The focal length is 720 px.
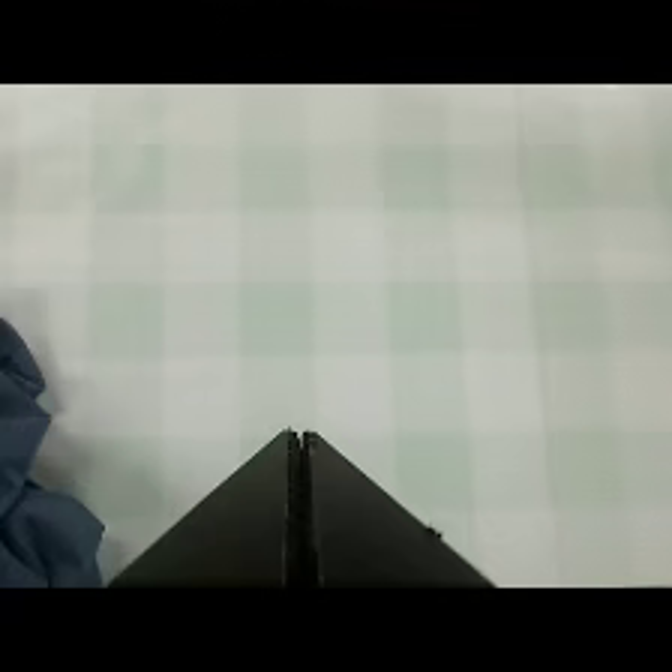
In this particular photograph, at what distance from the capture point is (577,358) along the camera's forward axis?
379 millimetres

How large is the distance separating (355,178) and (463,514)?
0.187m

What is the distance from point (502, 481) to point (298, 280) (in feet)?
0.481

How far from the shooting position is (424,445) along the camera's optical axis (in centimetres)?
36.5

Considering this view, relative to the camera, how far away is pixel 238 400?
1.195ft

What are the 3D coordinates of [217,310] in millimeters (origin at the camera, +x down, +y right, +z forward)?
(-19, -50, 374)

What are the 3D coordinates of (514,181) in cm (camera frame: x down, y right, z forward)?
(-9.2, 11.2, 39.9)

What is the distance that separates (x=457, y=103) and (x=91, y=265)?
22.1 centimetres

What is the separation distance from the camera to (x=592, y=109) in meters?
0.411

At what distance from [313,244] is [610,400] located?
17.6 centimetres

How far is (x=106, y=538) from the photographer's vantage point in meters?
0.346

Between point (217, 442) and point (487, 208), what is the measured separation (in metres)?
0.193

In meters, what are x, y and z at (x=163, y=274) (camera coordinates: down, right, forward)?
(-0.038, -0.078, 0.377)

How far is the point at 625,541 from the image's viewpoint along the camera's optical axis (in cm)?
36.0

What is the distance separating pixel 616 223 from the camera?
1.303 feet

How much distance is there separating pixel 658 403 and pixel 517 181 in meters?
0.141

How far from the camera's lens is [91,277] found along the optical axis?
374 mm

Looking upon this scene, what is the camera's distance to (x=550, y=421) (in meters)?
0.371
